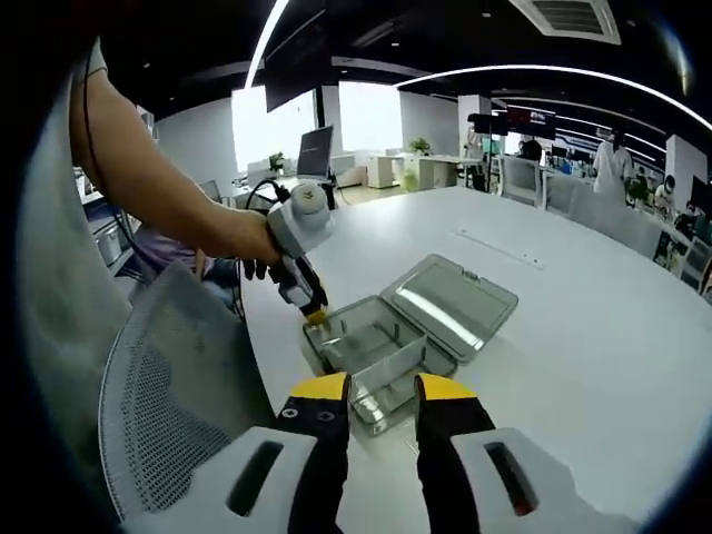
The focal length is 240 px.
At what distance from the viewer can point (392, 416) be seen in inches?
8.57

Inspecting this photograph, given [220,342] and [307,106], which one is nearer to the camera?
[220,342]

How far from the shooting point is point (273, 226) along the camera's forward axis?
24.7 centimetres

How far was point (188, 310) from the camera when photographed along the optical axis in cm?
25.2

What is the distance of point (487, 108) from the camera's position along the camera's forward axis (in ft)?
13.063

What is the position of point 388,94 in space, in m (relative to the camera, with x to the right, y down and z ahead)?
(0.278, -3.683, 3.878)

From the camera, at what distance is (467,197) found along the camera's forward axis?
3.427ft

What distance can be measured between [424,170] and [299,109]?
2365 millimetres

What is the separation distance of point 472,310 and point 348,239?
0.436m

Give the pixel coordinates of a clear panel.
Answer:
(392, 358)

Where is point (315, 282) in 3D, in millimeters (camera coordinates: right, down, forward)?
(-93, 18, 354)

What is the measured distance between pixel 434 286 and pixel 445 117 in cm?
594.7

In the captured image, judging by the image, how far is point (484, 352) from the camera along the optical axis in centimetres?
28.4

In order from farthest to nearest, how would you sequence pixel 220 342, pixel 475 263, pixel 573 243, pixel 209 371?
1. pixel 573 243
2. pixel 475 263
3. pixel 220 342
4. pixel 209 371

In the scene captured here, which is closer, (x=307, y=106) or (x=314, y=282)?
(x=314, y=282)

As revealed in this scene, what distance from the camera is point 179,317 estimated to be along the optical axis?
229 mm

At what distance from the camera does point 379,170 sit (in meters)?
4.170

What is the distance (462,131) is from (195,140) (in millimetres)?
5508
